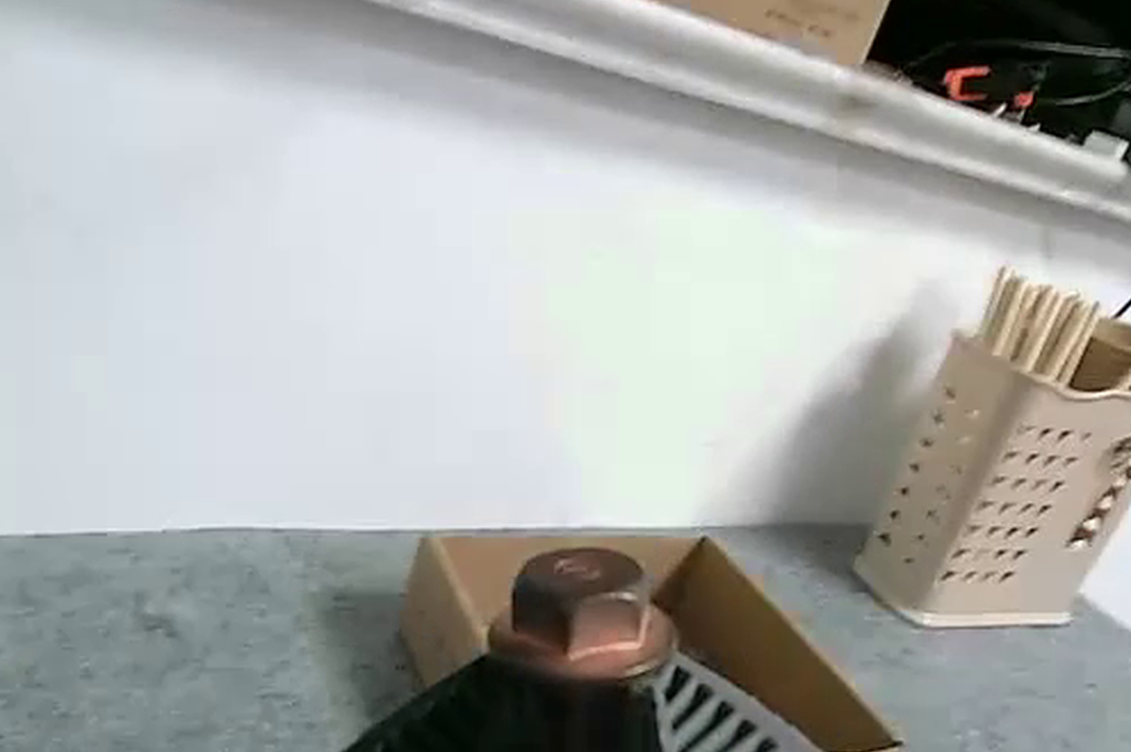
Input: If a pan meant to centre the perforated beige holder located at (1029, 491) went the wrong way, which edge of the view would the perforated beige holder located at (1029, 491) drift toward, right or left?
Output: right
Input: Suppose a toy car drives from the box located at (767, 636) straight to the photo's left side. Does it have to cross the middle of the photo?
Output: yes
